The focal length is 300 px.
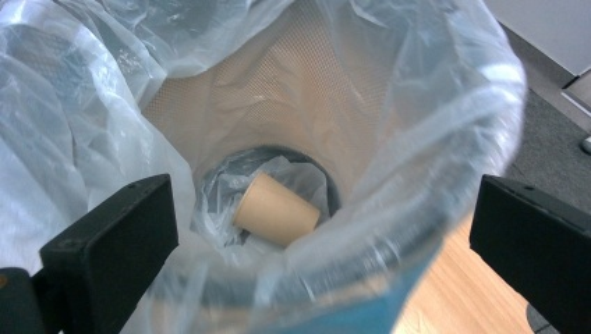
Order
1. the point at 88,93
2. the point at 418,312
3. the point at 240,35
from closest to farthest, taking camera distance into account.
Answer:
the point at 88,93 < the point at 240,35 < the point at 418,312

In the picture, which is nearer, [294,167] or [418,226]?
[418,226]

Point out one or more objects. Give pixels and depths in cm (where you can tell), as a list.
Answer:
- crumpled clear liner bag (431, 105)
- tan paper cup (276, 209): 34.7 cm

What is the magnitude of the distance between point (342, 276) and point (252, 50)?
0.774ft

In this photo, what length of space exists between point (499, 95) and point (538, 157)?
131.9 centimetres

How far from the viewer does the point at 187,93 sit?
293mm

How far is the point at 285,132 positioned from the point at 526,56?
1.58 meters

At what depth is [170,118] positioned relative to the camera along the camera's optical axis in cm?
30.1

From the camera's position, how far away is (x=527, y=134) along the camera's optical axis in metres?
1.21

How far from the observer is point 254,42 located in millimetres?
276

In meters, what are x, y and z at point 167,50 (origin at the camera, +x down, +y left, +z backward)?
(-0.087, 0.095, -0.226)

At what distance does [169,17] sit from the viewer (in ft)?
0.71

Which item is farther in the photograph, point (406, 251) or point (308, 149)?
point (308, 149)

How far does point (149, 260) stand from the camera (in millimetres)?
76

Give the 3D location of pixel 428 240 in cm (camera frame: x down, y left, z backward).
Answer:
(2.8, -5.0, -11.3)

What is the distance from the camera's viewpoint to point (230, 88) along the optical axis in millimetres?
314

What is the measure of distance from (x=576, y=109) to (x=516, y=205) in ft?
5.49

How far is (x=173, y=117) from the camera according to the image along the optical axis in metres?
0.30
